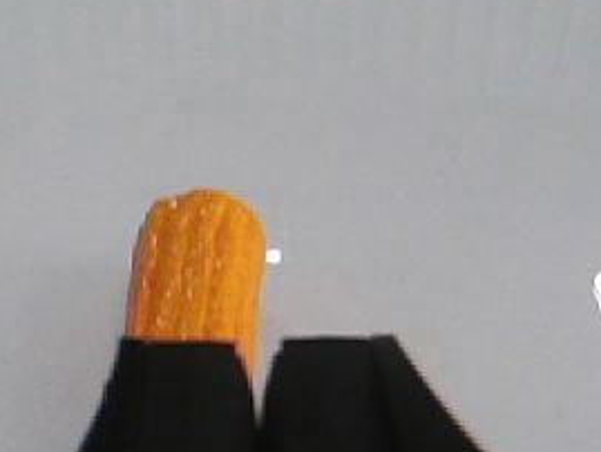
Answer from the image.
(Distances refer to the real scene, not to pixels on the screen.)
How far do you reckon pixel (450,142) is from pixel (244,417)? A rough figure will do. 42 centimetres
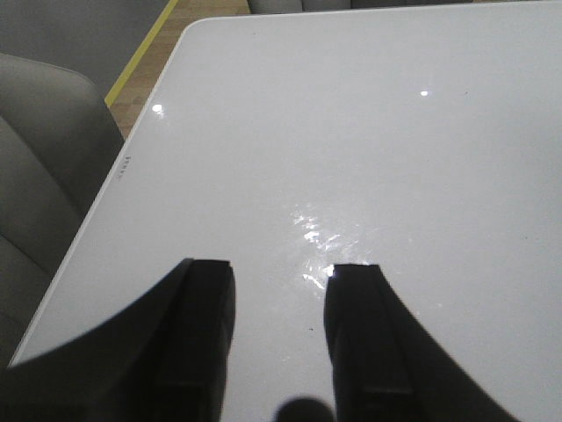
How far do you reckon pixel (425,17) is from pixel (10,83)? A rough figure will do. 67 centimetres
